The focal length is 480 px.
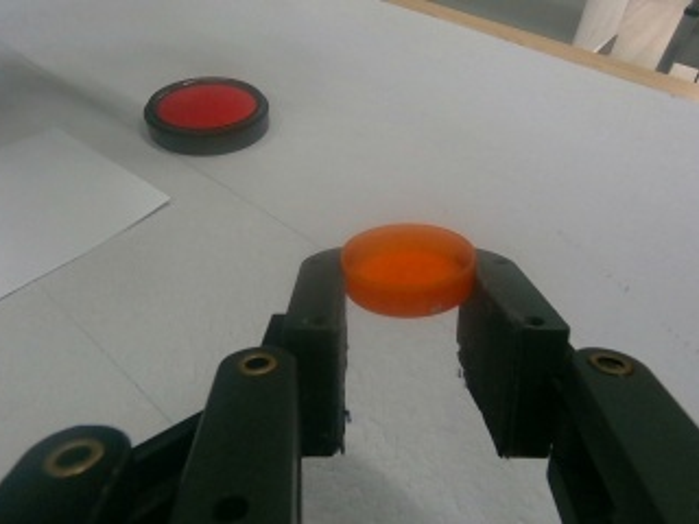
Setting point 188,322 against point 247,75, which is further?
point 247,75

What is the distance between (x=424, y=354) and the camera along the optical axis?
0.570 ft

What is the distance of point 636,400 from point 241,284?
0.156m

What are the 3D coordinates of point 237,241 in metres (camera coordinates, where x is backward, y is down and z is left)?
(-0.212, -0.009, 0.050)

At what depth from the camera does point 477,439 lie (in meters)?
0.152

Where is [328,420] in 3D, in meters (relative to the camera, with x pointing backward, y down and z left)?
(-0.074, 0.025, 0.003)

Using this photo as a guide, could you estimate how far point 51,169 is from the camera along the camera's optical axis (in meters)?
0.243

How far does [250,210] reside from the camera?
0.227m

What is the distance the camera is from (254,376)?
6.7 centimetres

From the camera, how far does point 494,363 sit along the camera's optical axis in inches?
3.15

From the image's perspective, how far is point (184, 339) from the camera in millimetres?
174

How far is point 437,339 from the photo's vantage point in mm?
179

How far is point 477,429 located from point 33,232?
20.0 cm

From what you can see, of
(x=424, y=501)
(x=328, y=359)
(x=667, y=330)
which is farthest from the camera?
(x=667, y=330)

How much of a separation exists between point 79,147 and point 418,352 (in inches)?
8.39

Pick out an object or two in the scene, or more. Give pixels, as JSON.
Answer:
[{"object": "flat orange cap", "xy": [407, 267]}]

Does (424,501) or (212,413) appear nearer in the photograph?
(212,413)

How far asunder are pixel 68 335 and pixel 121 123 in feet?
0.500
